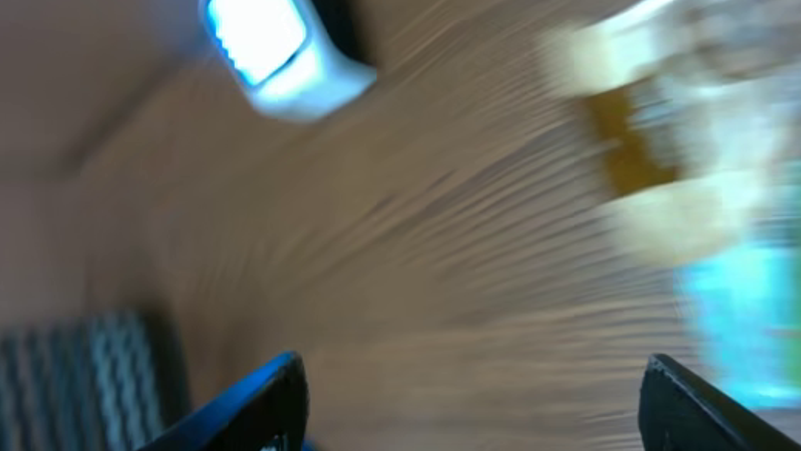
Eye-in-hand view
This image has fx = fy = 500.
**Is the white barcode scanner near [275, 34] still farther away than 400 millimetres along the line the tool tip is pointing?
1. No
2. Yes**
1

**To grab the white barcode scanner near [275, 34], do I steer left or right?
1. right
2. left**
2

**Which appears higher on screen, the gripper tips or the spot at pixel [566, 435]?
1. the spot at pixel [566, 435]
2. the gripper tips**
2

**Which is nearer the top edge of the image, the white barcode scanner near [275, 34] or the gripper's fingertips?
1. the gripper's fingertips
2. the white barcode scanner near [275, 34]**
2

